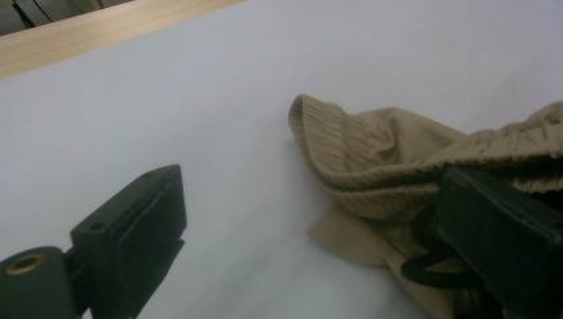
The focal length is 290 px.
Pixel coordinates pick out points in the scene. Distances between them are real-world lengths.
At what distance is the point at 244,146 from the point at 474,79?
0.705ft

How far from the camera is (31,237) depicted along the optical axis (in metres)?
0.16

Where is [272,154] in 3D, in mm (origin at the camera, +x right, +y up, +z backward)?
(-6, 3, -197)

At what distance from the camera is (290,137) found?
0.21 m

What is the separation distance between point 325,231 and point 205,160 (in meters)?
0.09

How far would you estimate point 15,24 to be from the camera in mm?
1157

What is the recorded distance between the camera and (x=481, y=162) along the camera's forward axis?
0.10m

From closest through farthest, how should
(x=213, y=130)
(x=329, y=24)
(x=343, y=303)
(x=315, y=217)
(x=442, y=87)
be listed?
(x=343, y=303) < (x=315, y=217) < (x=213, y=130) < (x=442, y=87) < (x=329, y=24)

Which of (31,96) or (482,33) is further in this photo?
(482,33)

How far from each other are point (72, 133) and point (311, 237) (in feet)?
0.58

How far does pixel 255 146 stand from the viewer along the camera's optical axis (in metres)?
0.20

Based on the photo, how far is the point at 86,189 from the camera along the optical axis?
175 mm

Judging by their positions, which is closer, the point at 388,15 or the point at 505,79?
the point at 505,79

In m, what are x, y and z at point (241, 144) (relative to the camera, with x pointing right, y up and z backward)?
(-0.028, 0.011, -0.200)

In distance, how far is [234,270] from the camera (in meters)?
0.15

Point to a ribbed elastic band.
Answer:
[335, 141]

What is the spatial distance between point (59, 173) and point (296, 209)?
0.495ft

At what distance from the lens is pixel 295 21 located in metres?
0.29
